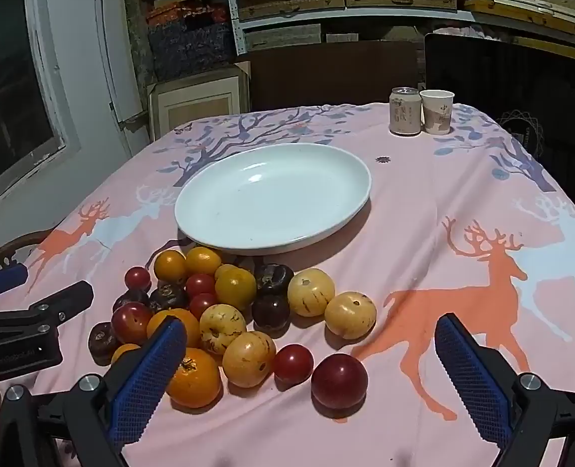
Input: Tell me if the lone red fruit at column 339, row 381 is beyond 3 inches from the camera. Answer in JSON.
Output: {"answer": true}
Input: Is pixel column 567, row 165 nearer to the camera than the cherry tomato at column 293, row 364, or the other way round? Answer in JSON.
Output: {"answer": "cherry tomato at column 293, row 364"}
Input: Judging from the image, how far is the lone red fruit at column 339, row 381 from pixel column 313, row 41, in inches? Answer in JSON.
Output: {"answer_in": 60.9}
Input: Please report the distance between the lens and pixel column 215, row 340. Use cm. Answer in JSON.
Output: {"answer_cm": 22.6}
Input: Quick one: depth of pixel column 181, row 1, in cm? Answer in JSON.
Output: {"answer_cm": 136.2}
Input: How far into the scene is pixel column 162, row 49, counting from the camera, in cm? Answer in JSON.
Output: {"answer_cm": 152.7}
